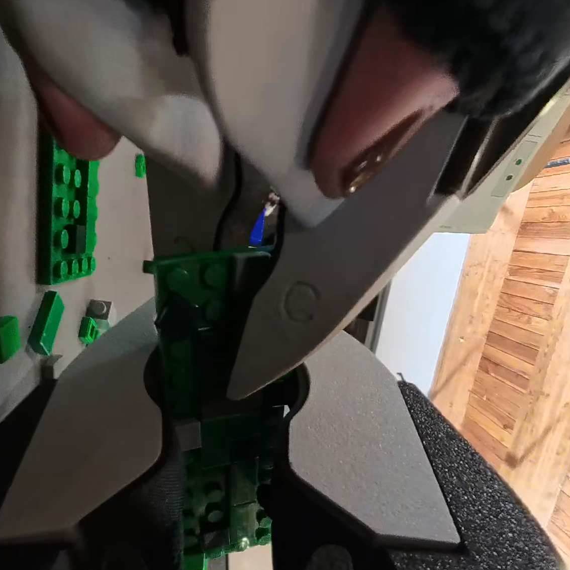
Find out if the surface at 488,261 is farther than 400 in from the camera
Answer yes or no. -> no
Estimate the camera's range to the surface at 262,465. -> About 4.2 in.
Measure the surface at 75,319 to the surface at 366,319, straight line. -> Somewhere around 167.6 in.
